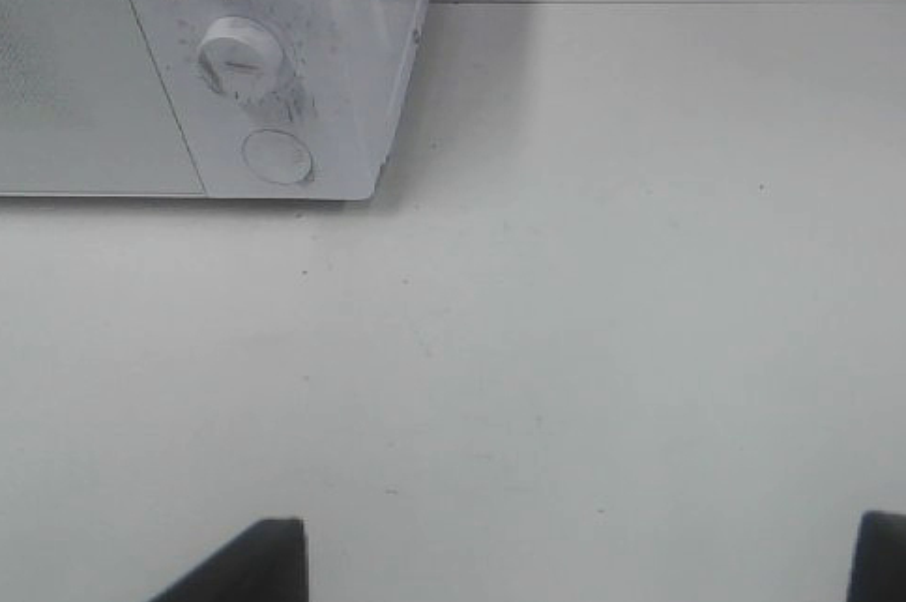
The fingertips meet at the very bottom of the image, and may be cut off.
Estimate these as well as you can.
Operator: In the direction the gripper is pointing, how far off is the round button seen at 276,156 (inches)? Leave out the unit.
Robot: 15.7
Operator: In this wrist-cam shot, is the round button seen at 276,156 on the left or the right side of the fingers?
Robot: left
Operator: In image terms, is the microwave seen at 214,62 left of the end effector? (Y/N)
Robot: Y
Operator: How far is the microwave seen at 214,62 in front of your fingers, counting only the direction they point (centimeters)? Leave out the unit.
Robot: 35.5
